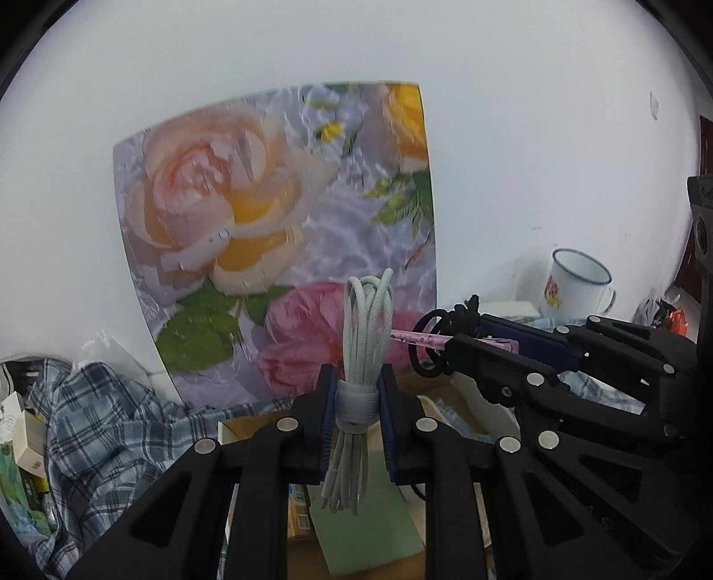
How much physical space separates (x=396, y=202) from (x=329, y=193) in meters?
0.059

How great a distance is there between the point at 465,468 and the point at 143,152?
296mm

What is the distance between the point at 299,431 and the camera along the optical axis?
0.074 m

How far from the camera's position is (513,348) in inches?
4.44

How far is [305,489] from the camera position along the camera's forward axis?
166 millimetres

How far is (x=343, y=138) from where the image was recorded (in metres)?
0.198

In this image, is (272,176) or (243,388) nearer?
(272,176)

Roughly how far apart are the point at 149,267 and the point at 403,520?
0.295 m

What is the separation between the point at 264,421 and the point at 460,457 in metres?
0.193

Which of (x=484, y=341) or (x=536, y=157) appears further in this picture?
(x=536, y=157)

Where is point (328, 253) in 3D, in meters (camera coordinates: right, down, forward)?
(-0.024, -0.040, 0.230)

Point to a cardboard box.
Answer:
(249,428)

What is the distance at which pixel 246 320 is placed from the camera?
234 mm

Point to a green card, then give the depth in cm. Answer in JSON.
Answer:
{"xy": [370, 513], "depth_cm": 15.1}

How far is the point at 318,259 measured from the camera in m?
0.230

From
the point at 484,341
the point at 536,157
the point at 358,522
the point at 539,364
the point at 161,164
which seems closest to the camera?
the point at 539,364

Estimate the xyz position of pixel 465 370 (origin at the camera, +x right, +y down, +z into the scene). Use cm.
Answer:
(4.9, 3.1, 11.3)

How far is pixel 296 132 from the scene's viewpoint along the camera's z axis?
188 mm

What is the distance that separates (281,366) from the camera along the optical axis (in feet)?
0.842
